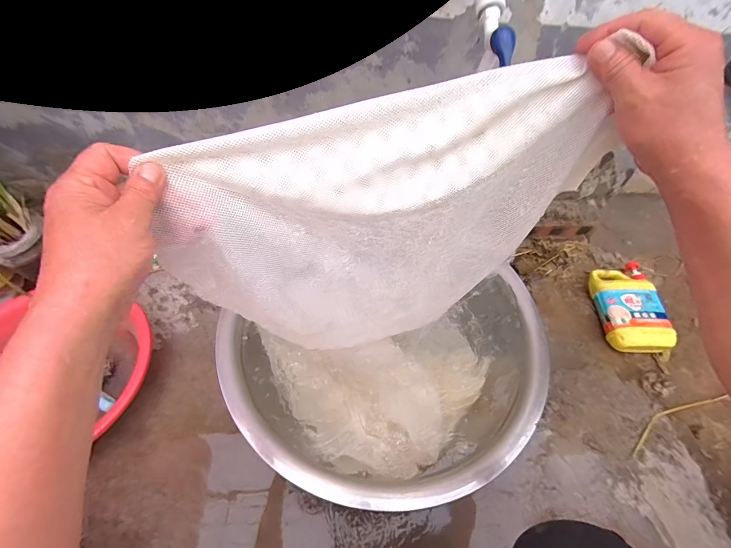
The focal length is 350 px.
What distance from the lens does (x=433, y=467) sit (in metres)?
0.549

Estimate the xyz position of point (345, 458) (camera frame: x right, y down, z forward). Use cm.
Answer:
(-3.0, 27.7, 52.7)

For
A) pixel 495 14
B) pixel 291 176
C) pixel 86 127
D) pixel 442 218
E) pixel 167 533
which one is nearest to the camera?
pixel 291 176

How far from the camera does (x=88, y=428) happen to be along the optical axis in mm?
226

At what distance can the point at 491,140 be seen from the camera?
324 millimetres

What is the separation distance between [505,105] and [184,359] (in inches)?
31.03

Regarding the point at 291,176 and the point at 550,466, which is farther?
the point at 550,466

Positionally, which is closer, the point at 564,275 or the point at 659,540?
the point at 659,540

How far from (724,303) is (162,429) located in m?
0.854

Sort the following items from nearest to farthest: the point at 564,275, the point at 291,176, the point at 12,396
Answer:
the point at 12,396
the point at 291,176
the point at 564,275

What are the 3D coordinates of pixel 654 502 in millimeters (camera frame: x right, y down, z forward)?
(557, 440, 678)

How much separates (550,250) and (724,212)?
91.3 cm

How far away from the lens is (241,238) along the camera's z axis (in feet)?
1.107

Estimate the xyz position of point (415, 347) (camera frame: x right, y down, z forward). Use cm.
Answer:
(9.4, 14.0, 66.6)

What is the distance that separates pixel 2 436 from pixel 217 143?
228 millimetres

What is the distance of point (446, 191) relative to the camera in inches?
13.72

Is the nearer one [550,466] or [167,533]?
[167,533]

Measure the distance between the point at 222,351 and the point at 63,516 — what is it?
0.398m

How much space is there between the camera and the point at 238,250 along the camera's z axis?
341 millimetres

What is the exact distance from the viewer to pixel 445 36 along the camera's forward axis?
0.649m

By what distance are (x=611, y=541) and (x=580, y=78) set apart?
375 millimetres

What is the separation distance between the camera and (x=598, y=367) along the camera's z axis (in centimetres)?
87.4

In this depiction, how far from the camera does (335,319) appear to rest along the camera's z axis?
0.496 meters
